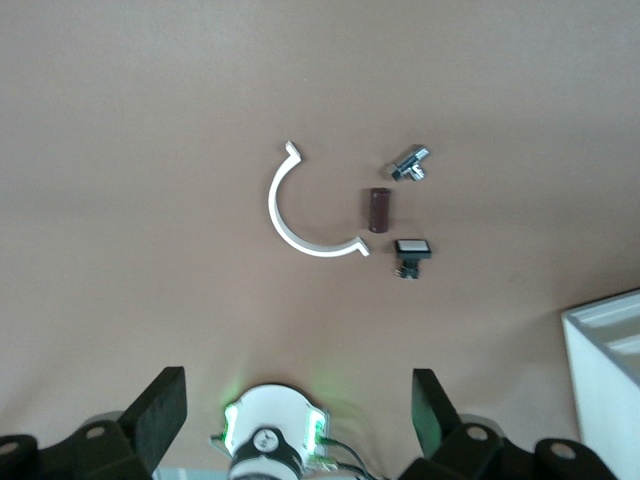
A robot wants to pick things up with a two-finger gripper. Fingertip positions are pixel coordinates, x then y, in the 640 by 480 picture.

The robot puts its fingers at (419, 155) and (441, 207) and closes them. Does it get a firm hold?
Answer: No

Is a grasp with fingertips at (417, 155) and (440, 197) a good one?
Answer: No

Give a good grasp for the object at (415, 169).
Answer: [[400, 151], [422, 182]]

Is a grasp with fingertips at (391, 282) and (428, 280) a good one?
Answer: No

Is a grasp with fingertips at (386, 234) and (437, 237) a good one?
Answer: No

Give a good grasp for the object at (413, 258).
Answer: [[385, 249], [435, 249]]

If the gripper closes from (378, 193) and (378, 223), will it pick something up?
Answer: No

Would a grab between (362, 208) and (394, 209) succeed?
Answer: Yes

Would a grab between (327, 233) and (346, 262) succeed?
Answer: Yes

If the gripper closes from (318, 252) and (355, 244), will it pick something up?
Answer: No

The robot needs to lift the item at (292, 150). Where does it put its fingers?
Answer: [[276, 234], [293, 223]]

